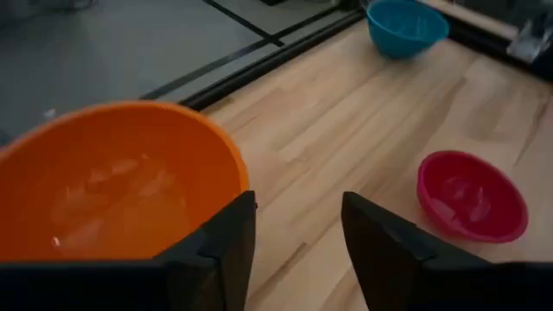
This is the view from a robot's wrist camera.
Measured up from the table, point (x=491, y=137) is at 0.000 meters.
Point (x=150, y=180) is 0.021 meters above the table.
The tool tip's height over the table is 0.202 meters.
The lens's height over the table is 0.300 meters.
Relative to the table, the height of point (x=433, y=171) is 0.037 meters.
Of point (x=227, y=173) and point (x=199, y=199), point (x=199, y=199) is lower.
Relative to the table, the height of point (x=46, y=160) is 0.069 meters.
